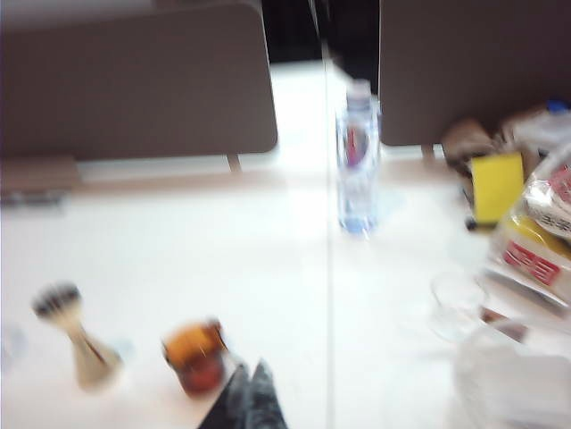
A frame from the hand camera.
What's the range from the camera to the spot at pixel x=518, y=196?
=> Approximately 592 mm
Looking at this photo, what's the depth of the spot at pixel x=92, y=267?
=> Approximately 625 mm
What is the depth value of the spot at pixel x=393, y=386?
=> Approximately 431 mm
